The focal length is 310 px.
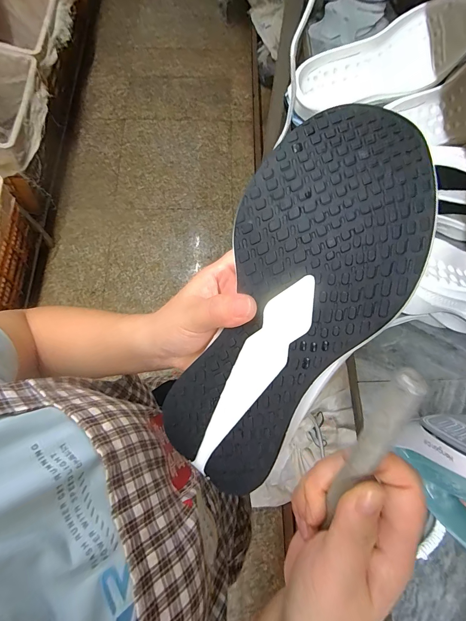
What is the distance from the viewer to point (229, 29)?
6.612 ft

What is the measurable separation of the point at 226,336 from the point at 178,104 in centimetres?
209.6

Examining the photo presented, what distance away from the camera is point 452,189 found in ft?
1.395

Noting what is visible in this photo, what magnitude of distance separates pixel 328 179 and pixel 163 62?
245.0cm

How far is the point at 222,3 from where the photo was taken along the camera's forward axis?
2059mm

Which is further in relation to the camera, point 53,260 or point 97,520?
point 53,260

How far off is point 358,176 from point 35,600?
288 millimetres

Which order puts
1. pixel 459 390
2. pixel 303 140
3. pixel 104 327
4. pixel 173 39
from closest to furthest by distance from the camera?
pixel 303 140
pixel 104 327
pixel 459 390
pixel 173 39

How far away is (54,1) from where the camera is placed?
54.60 inches

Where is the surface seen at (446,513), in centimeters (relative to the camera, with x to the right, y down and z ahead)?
(24.5, 23.3, 35.1)

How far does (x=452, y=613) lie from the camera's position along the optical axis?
1.145ft

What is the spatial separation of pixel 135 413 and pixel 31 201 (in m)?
1.482

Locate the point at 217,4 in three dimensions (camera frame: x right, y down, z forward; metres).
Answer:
(-0.102, -2.046, 2.075)

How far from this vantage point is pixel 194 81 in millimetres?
1934

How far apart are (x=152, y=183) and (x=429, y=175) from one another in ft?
5.714

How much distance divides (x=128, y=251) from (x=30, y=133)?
1.924ft

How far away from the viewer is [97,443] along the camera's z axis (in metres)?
0.213

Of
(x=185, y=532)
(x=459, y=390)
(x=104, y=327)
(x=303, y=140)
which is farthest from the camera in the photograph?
(x=459, y=390)

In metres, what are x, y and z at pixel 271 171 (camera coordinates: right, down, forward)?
(0.025, -0.087, 0.195)

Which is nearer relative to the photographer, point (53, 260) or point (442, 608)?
point (442, 608)

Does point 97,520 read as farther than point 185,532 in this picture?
No

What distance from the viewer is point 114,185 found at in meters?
1.688

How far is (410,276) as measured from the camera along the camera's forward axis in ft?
0.539
